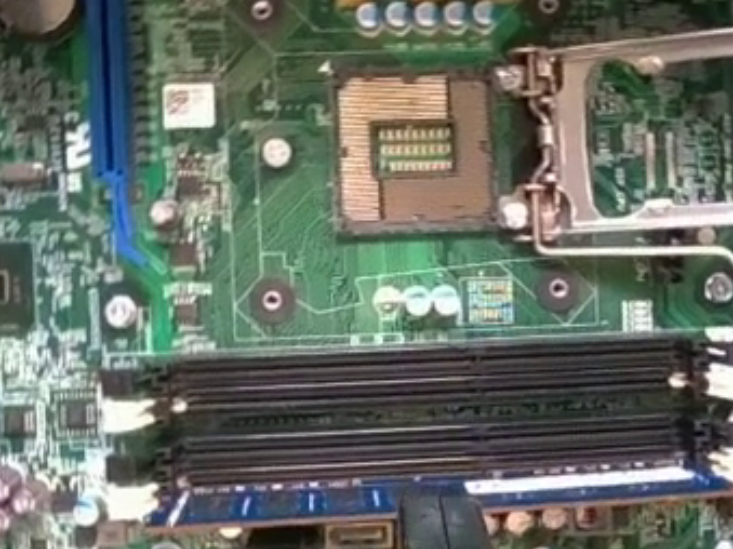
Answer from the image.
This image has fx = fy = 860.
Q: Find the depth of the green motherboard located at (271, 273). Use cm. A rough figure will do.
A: 22
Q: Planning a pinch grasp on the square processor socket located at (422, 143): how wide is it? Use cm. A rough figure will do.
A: 4
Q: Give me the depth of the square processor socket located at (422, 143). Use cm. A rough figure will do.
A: 22
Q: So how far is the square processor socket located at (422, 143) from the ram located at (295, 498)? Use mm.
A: 94
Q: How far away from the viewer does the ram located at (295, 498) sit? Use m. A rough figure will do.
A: 0.20
